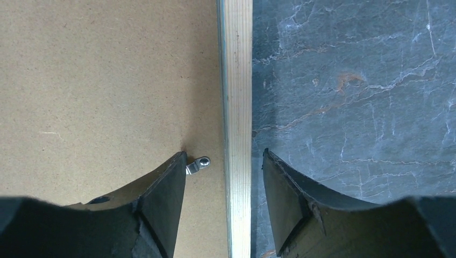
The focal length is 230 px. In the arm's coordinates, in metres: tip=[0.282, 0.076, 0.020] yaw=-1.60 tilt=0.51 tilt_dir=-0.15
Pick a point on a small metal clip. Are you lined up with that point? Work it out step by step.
Small metal clip: at (201, 162)
Where the gripper would land: (224, 153)
Offset right in the image: about -0.015 m
Offset up in the image: about -0.007 m
Image right, in the arm's axes = (cos(yaw), sin(yaw)) = (cos(-1.60), sin(-1.60)) = (-0.029, -1.000)
Image up, in the arm's axes = (-sin(yaw), cos(yaw)) = (1.000, -0.029)
Move = offset right * image right + offset up * image up = -0.015 * (-0.029, -1.000) + (-0.007) * (1.000, -0.029) = (-0.007, 0.015) m
New position = tip + move = (0.282, 0.076) + (-0.007, 0.015) = (0.275, 0.091) m
Distance to move = sqrt((-0.007)^2 + 0.015^2) = 0.017 m
Lined up (within 0.02 m)? 0.017 < 0.02, so yes
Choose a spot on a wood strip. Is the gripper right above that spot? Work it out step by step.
Wood strip: at (233, 72)
Where the gripper would land: (224, 153)
Offset right in the image: about 0.005 m
Offset up in the image: about 0.052 m
Image right, in the arm's axes = (cos(yaw), sin(yaw)) = (cos(-1.60), sin(-1.60)) = (-0.029, -1.000)
Image up, in the arm's axes = (-sin(yaw), cos(yaw)) = (1.000, -0.029)
Move = offset right * image right + offset up * image up = 0.005 * (-0.029, -1.000) + 0.052 * (1.000, -0.029) = (0.052, -0.007) m
New position = tip + move = (0.282, 0.076) + (0.052, -0.007) = (0.334, 0.069) m
Distance to move = sqrt(0.052^2 + (-0.007)^2) = 0.052 m
Lined up (within 0.02 m)? 0.052 >= 0.02, so no
